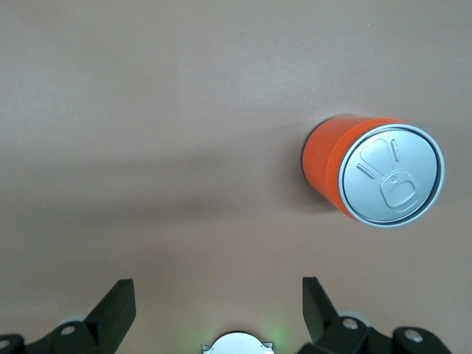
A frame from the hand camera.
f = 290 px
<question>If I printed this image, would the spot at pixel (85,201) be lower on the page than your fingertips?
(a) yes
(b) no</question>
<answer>(b)</answer>
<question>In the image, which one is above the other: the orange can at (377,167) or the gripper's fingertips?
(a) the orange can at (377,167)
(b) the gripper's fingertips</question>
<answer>(a)</answer>
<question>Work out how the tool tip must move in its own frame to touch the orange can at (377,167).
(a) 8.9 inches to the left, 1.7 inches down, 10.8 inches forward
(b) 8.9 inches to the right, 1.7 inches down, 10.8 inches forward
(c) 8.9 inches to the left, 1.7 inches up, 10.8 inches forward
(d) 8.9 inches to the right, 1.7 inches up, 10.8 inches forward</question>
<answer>(d)</answer>
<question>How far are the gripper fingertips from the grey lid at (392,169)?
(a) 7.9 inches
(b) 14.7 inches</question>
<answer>(b)</answer>
